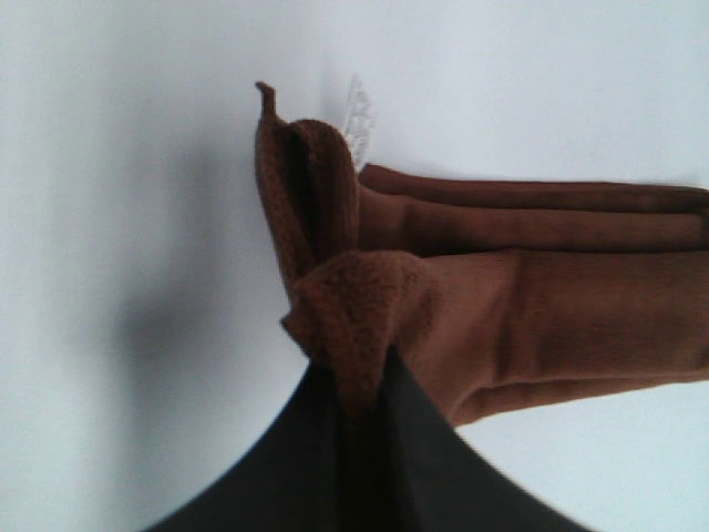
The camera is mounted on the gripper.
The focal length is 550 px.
(1) Using depth, how far is the small white tag at (360, 111) from point (497, 440)?
A: 10.3 cm
B: 17.3 cm
C: 6.2 cm
Solution: B
(2) Using depth, how far is point (650, 17) from point (433, 220)?
A: 4.2 cm
B: 2.1 cm
C: 16.8 cm
D: 8.4 cm
Solution: C
(3) Using depth, how far is point (135, 265) from point (502, 323)?
A: 22.6 cm
B: 16.0 cm
C: 32.1 cm
Solution: B
(4) Using depth, how far is point (129, 368) from point (343, 129)?
A: 7.5 cm
B: 13.2 cm
Solution: B
(5) Is point (650, 17) more than 70 cm from where the picture was taken?
A: No
B: Yes
Solution: A
(6) closer one? point (497, 440) / point (135, 265)
A: point (497, 440)
B: point (135, 265)
Solution: B
